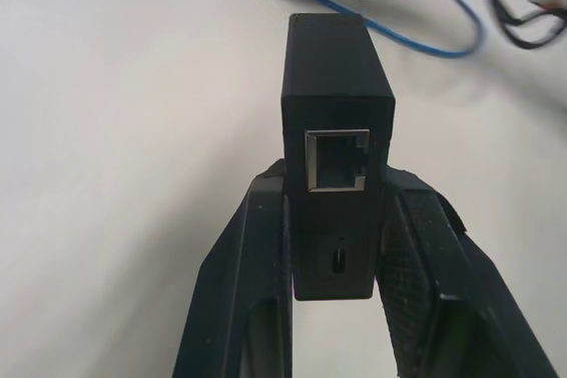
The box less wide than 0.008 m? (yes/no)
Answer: no
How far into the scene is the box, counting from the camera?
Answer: Maybe 0.074 m.
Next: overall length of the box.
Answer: 0.073 m end to end.
